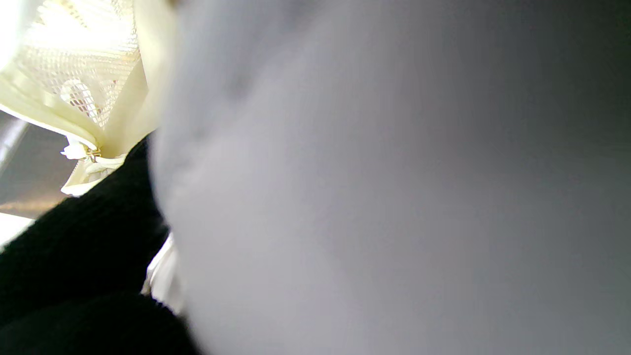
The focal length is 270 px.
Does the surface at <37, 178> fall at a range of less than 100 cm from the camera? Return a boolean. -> True
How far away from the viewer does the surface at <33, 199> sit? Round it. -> 43 cm
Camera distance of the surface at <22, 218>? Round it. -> 42 cm
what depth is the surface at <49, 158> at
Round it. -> 45 cm
